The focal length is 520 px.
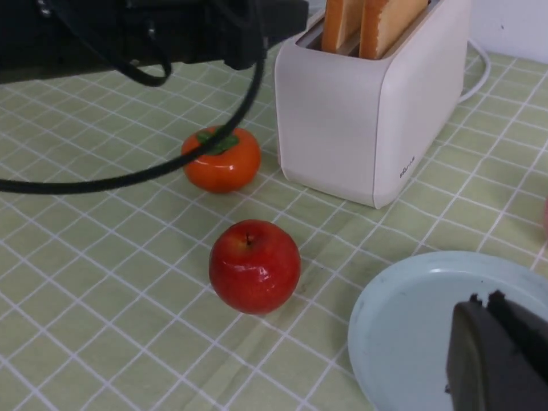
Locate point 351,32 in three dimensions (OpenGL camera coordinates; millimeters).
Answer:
(70, 155, -467)

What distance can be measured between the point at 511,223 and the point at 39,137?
61.8 cm

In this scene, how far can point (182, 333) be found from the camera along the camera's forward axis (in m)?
0.461

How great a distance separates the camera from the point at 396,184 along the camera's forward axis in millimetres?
505

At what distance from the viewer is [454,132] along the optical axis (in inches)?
24.55

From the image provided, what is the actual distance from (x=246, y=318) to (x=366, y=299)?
0.108m

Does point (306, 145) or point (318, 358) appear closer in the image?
point (318, 358)

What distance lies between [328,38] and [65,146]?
16.51 inches

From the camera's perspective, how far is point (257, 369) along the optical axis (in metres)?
0.424

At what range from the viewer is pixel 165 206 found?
1.943 ft

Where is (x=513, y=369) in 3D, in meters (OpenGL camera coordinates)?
(0.039, -0.027, -0.083)

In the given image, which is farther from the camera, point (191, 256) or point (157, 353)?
point (191, 256)

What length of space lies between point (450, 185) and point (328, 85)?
19.7cm

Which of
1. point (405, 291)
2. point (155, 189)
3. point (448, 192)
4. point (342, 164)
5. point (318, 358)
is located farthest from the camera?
point (155, 189)

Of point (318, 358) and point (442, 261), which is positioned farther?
point (442, 261)

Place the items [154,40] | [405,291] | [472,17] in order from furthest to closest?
[472,17] > [405,291] > [154,40]

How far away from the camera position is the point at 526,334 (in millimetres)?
92

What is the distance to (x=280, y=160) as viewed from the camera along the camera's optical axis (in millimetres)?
547

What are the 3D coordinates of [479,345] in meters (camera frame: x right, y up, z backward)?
(0.036, -0.024, -0.089)

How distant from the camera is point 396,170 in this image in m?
0.492

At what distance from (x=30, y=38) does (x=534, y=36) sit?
0.671 meters

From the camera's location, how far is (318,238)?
0.525 m

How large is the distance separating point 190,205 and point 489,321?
50.9cm
